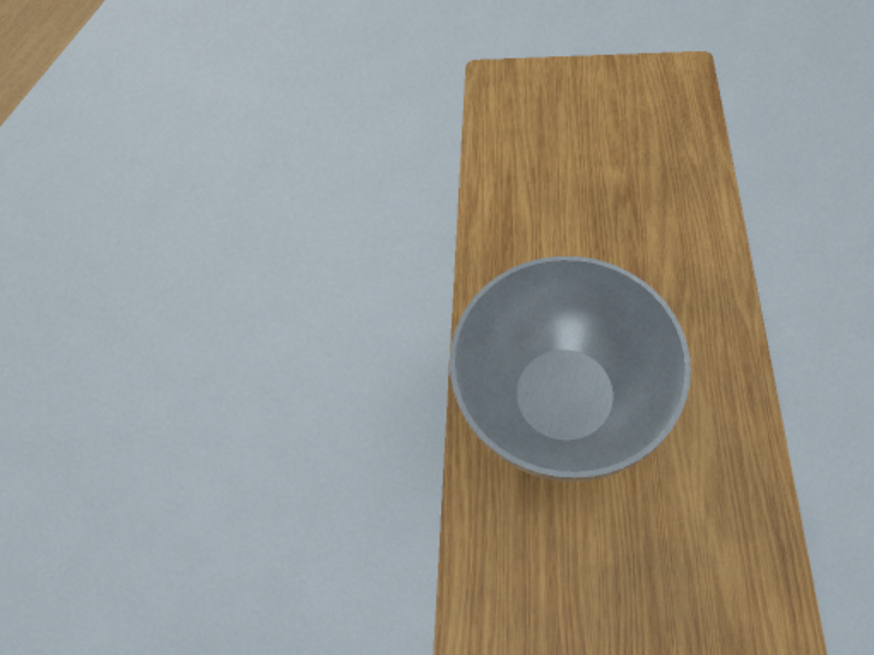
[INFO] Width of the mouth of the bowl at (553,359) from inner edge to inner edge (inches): 5.2
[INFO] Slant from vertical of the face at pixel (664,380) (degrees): 27
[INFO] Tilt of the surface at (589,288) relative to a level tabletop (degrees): 68
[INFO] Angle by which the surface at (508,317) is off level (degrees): 57
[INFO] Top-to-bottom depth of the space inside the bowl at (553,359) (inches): 2.3
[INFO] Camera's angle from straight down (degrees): 27
